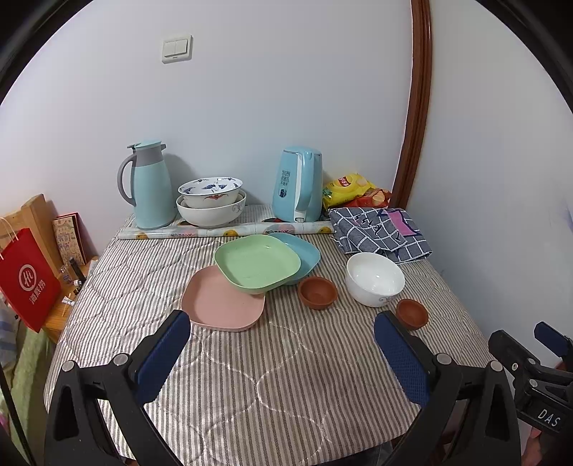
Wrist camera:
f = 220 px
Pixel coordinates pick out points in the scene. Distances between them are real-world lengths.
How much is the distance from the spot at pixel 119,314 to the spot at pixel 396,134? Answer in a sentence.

The actual distance between the spot at pixel 119,314 and the spot at pixel 396,134 is close to 947 millimeters.

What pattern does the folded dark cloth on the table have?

A checked pattern

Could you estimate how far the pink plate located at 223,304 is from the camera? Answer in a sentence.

The distance from the camera to the pink plate located at 223,304 is 367 millimeters.

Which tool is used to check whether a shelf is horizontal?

A spirit level

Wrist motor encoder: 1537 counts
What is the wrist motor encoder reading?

1537 counts

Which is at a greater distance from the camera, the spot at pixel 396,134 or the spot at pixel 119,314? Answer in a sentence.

Ranking the spot at pixel 396,134 and the spot at pixel 119,314 by depth, the farther comes out as the spot at pixel 396,134.

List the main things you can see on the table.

Jugs, bowls, plates, a white cup, packets and a folded cloth

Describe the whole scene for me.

A table with a striped covering stands against a pale wall, with dishes spread over its middle and jugs, stacked bowls and a folded cloth towards the back. A red bag hangs at the left side, and black gripper parts show along the bottom of the view.

